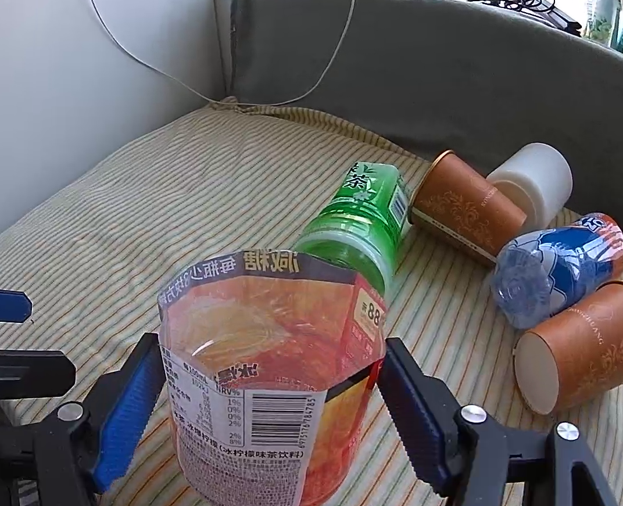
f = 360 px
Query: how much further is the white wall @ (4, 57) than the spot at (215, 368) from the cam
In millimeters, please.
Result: by 166 mm
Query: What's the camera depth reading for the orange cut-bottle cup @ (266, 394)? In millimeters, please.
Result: I'd say 85 mm.
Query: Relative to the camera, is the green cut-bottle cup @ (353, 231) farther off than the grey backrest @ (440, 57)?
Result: no
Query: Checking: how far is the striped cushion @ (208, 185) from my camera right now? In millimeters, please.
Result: The camera is 356 mm from the striped cushion @ (208, 185).
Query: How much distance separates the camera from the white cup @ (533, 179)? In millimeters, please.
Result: The camera is 252 mm from the white cup @ (533, 179).
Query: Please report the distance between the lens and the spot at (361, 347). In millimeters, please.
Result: Roughly 103 mm from the viewpoint.
